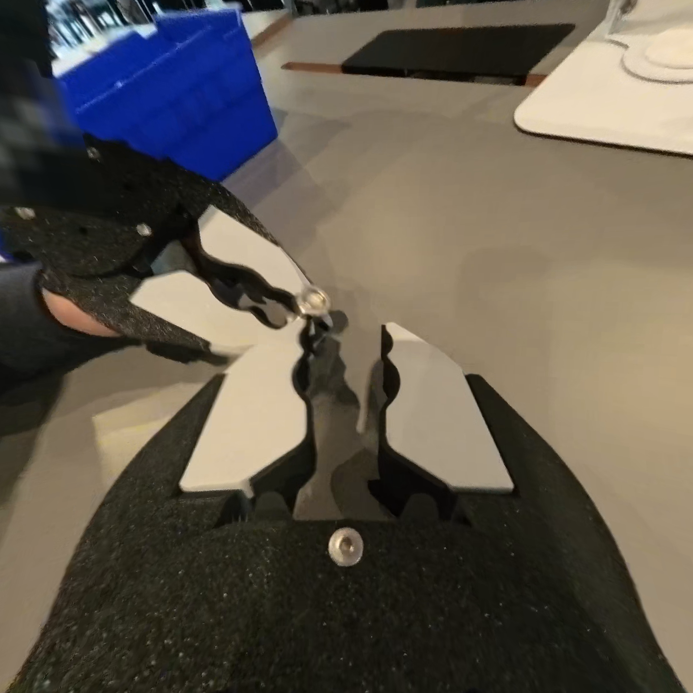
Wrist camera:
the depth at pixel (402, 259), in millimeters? roughly 204 millimeters
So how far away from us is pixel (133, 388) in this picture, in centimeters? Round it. roughly 21 centimeters
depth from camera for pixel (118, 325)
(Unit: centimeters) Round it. roughly 13 centimeters
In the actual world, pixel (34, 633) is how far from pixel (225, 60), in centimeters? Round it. roughly 42 centimeters
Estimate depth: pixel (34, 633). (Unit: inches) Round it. roughly 6 inches
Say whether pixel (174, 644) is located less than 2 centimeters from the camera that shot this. nope
